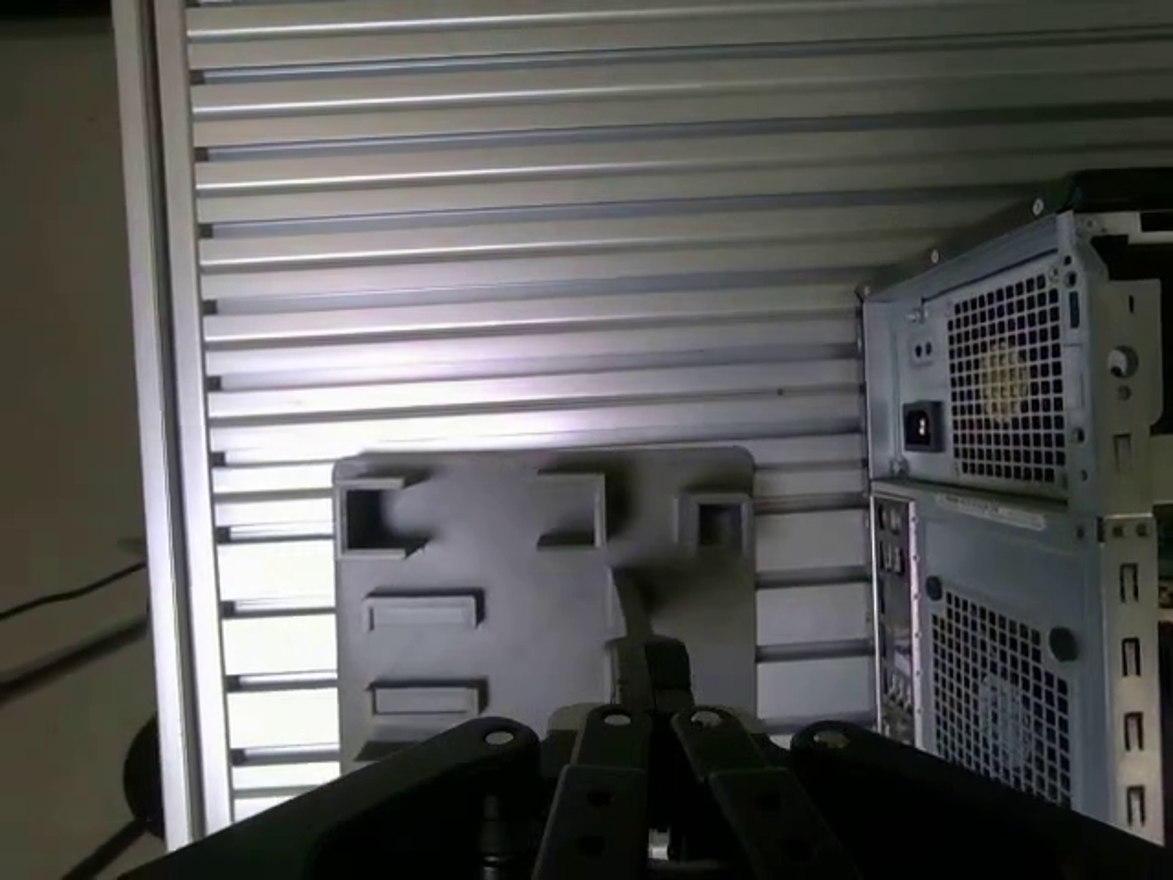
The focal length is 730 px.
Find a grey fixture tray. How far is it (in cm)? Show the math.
Pixel: (482, 563)
Endpoints: (338, 610), (754, 603)
Apparent span = sqrt((754 - 338)**2 + (610 - 603)**2) = 416 px
Physical span ~ 21.5 cm
Distance = focal length * physical span / apparent span = 730 * 21.5 / 416 = 37.7 cm
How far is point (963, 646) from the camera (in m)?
0.288
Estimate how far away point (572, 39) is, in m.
0.374
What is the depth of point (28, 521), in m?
1.192
